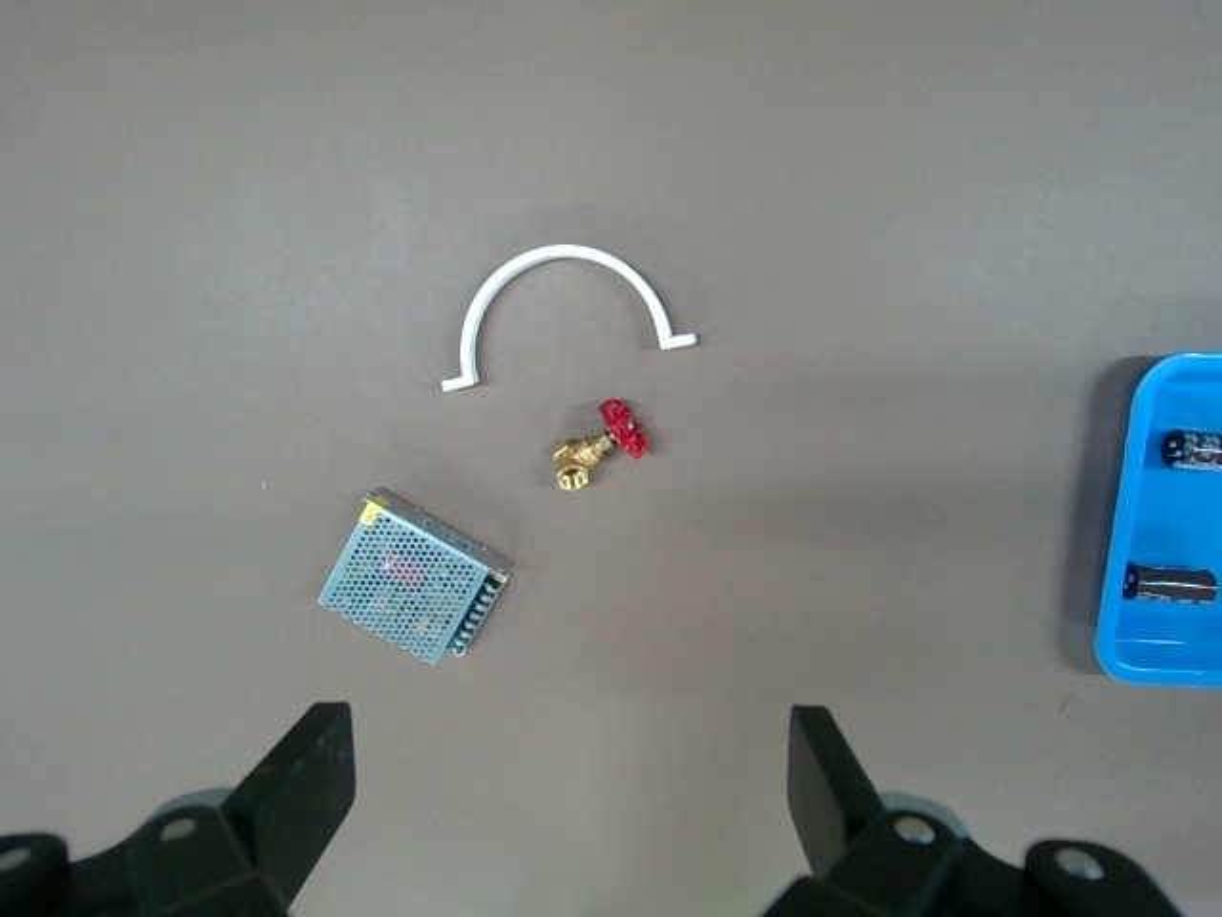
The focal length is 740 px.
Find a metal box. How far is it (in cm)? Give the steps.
Position in the image: (413, 581)
Edges: (348, 544), (484, 618)
Apparent size = √((484 - 348)² + (618 - 544)²) = 155 px
Physical size ≈ 12.5 cm
Depth = focal length · physical size / apparent size = 740 · 12.5 / 155 = 59.7 cm
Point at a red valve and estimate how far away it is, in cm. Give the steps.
Position in the image: (625, 430)
Edges: (605, 401), (641, 455)
Apparent size = √((641 - 605)² + (455 - 401)²) = 65 px
Physical size ≈ 4.9 cm
Depth = focal length · physical size / apparent size = 740 · 4.9 / 65 = 55.8 cm
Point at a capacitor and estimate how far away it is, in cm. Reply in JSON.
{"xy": [1165, 583], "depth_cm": 57.0}
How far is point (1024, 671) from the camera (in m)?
0.625
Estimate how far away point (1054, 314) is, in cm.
56.8
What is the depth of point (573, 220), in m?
0.570
